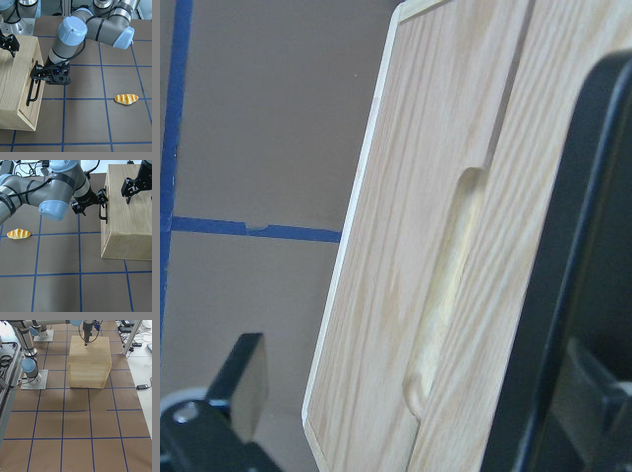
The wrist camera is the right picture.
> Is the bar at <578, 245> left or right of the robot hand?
For the bar at <578, 245>, it's right.
